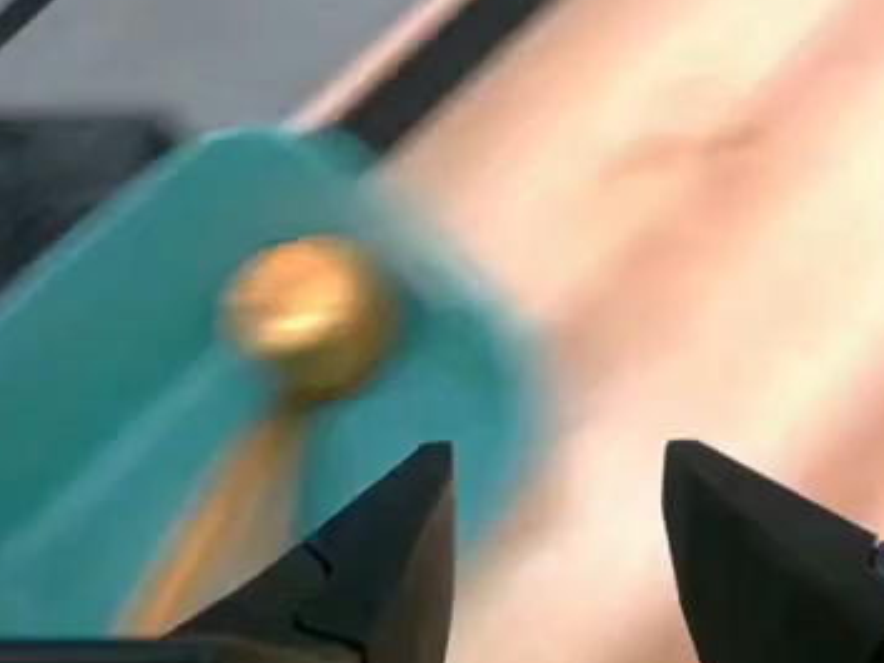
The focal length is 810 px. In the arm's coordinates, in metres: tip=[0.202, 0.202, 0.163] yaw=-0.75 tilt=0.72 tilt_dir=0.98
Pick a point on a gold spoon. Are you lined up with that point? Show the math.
Gold spoon: at (309, 306)
Going straight down, the gripper lands at: (591, 576)
Gap right in the image ≈ -0.090 m
Gap up in the image ≈ 0.088 m
Image right, in the arm's axes = (cos(yaw), sin(yaw)) = (cos(-0.75), sin(-0.75)) = (0.732, -0.682)
Image up, in the arm's axes = (-sin(yaw), cos(yaw)) = (0.682, 0.732)
Move = gap right * image right + gap up * image up = -0.090 * (0.732, -0.682) + 0.088 * (0.682, 0.732) = (-0.006, 0.126) m
Target = tip + move = (0.202, 0.202) + (-0.006, 0.126) = (0.196, 0.328) m
Distance to move = sqrt((-0.006)^2 + 0.126^2) = 0.126 m
Lined up (within 0.02 m)? 0.126 >= 0.02, so no
